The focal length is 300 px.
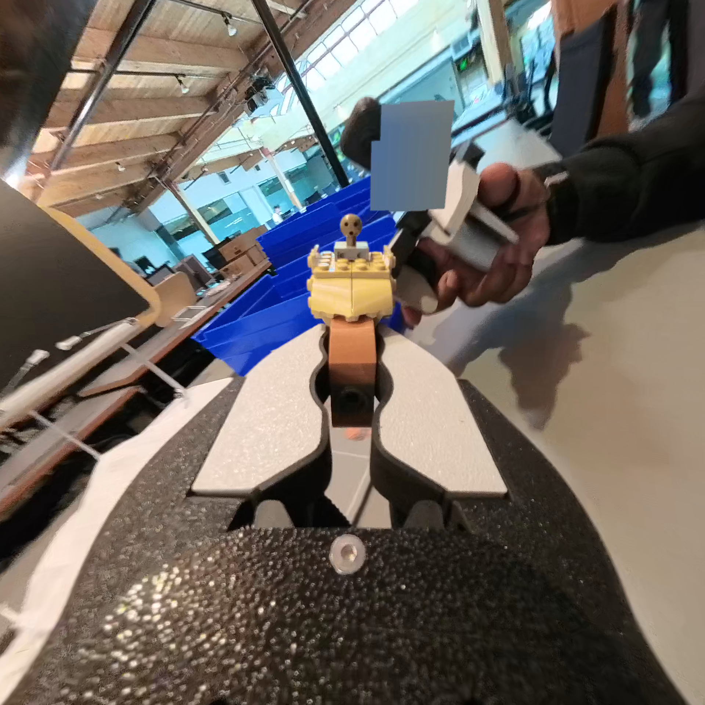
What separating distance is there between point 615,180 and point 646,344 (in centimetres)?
14.5

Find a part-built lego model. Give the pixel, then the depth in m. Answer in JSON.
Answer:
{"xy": [351, 282], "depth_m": 0.119}

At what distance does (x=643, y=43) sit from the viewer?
1515 millimetres

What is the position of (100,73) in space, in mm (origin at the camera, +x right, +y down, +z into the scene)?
(-2772, -3062, 3252)

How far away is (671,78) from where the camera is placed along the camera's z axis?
0.571 m

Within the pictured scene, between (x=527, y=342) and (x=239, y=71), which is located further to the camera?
(x=239, y=71)

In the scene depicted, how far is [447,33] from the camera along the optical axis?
4740 mm

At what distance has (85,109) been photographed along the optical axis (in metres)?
3.465

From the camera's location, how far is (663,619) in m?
0.108

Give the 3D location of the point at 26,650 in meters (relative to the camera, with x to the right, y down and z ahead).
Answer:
(-0.240, 0.219, 0.217)

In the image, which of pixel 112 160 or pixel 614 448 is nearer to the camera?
pixel 614 448

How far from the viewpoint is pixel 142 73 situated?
3969mm

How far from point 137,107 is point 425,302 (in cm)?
640.0

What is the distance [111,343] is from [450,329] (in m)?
0.500

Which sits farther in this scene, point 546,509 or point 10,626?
point 10,626

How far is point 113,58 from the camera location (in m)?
3.104

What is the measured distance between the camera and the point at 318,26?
4596 mm

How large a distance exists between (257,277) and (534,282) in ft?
7.914
